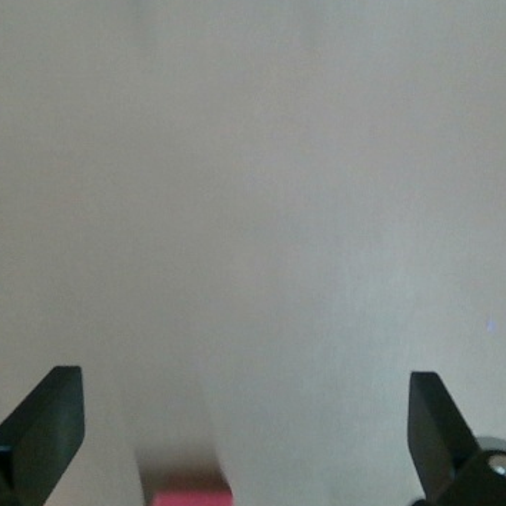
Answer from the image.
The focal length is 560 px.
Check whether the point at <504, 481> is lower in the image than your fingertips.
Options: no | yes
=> yes
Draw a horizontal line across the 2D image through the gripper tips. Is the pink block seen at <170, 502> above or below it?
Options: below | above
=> below
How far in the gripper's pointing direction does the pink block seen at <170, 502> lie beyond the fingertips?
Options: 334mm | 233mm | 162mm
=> 233mm
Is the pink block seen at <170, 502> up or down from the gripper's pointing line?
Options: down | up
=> down
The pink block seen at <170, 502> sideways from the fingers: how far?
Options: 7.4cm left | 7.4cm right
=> 7.4cm left
